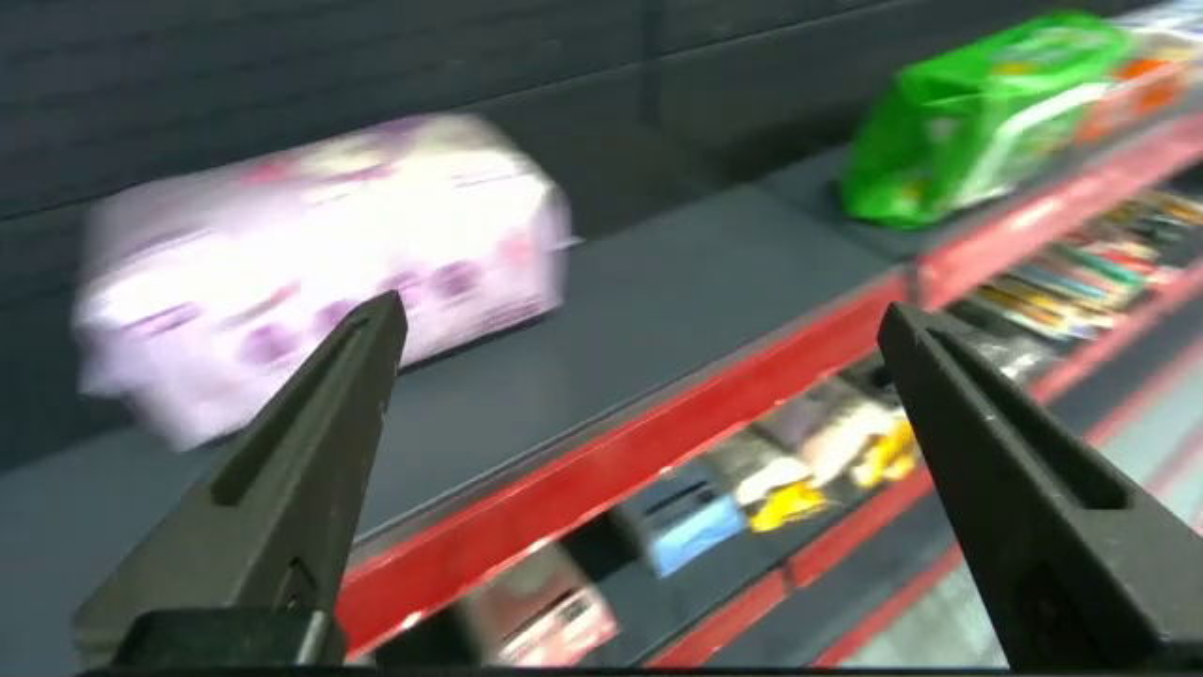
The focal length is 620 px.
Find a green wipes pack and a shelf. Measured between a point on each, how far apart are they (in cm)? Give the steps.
Green wipes pack: pixel (987, 104), depth ≈ 36.9 cm
Shelf: pixel (621, 386), depth ≈ 34.4 cm
Gap in the image plane ≈ 27.9 cm
Depth gap = 36.9 - 34.4 = 2.5 cm
Straight-line distance = √(gap in the image plane² + depth gap²) = √(27.9² + 2.5²) = 28.0 cm
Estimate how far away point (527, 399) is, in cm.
34.1
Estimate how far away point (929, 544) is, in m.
1.117
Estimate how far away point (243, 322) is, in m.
0.299
